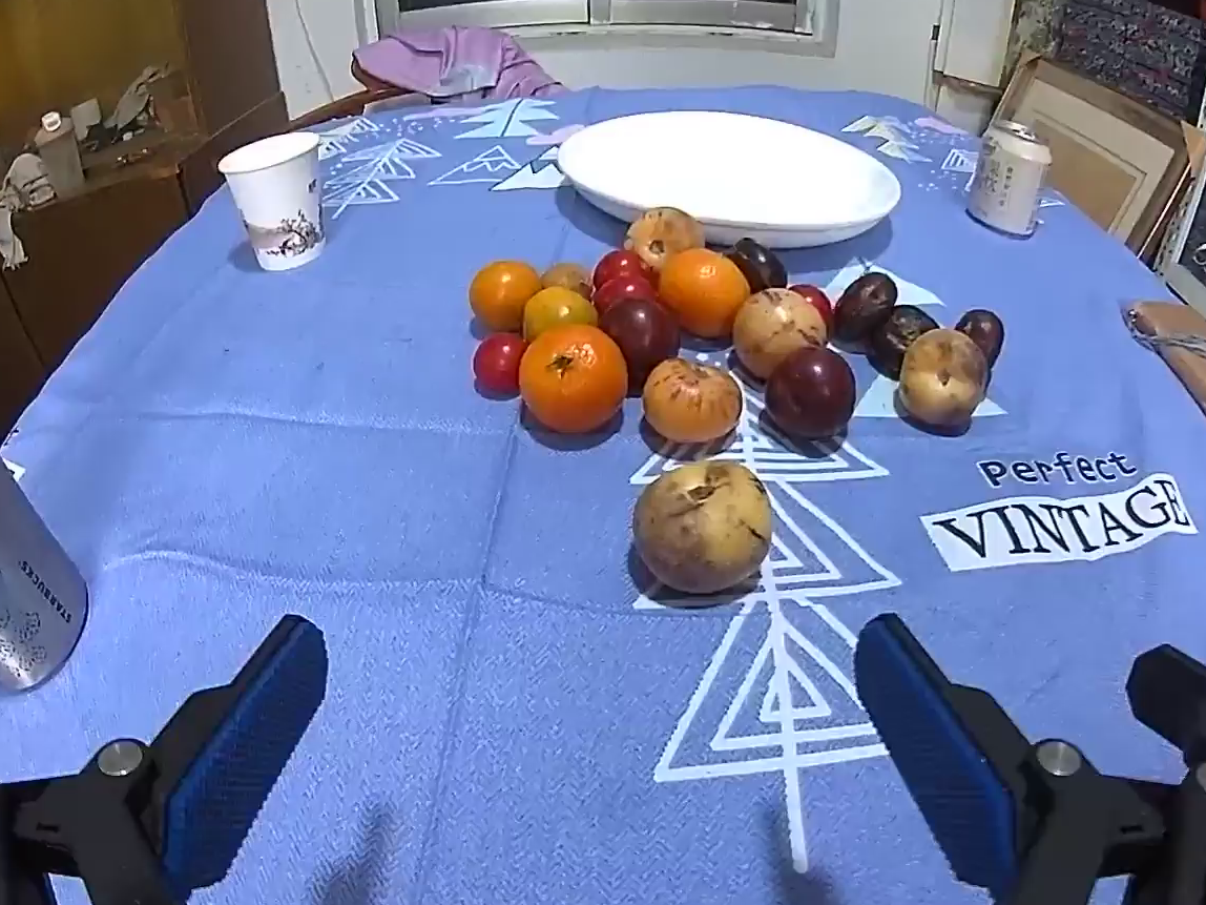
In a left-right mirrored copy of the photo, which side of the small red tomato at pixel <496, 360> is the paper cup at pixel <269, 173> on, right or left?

right

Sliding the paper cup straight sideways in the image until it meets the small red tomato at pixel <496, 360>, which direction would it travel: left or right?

right

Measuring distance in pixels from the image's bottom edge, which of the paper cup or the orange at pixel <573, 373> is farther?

the paper cup

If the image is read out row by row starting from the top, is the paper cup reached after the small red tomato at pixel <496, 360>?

no

